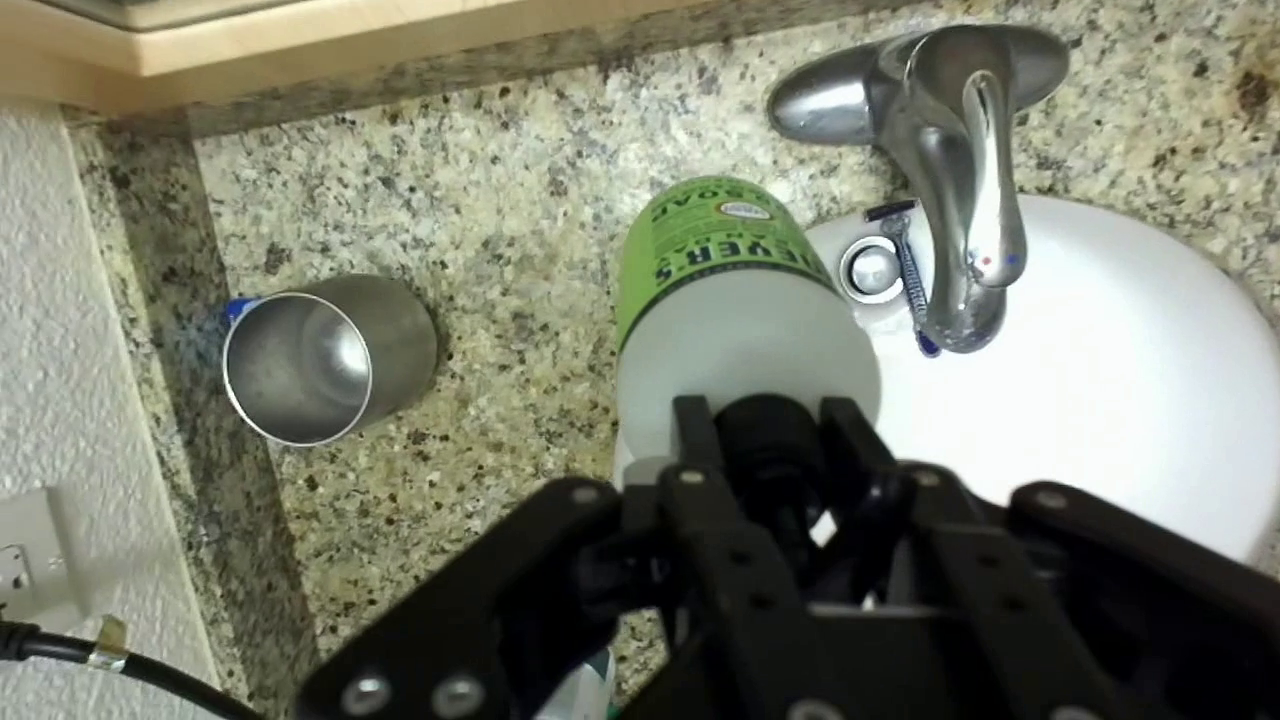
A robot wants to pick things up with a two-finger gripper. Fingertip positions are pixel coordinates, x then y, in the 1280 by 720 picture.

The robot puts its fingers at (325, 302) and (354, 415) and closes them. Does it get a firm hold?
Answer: No

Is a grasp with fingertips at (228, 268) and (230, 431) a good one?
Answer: No

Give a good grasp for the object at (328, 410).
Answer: [[292, 279], [362, 438]]

